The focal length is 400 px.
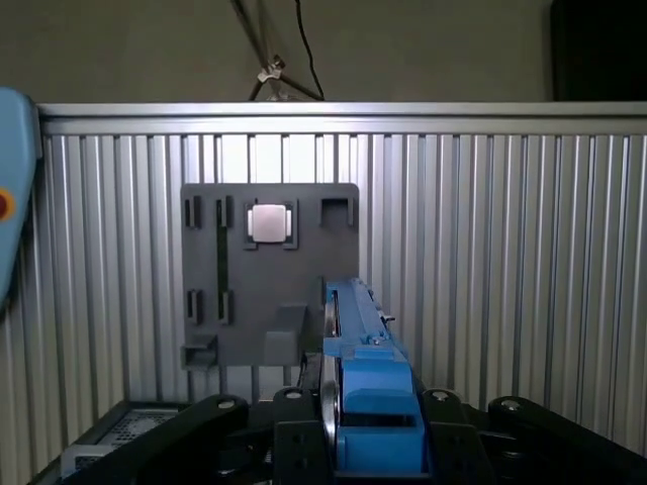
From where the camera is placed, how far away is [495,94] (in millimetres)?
1234

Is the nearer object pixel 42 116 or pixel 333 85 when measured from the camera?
pixel 42 116

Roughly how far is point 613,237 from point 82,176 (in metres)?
0.631

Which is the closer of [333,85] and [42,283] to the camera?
[42,283]

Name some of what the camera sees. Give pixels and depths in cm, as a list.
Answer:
- disk (356, 350): 12.7 cm

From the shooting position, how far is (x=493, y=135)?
0.466 m

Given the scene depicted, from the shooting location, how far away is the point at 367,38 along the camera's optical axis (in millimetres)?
1224

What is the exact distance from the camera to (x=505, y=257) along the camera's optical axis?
18.52 inches

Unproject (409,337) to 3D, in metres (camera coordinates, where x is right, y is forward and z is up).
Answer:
(0.103, 0.474, -0.106)

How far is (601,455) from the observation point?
93mm

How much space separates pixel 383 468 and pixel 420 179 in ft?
1.317

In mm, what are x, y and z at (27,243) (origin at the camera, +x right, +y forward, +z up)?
(-350, 470, 6)

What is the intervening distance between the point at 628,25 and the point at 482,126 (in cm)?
108.8

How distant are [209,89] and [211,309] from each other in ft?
3.232

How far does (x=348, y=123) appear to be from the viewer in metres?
0.460

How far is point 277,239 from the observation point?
449 millimetres

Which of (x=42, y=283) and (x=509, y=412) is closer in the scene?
(x=509, y=412)

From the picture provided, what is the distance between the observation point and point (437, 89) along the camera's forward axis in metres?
1.234
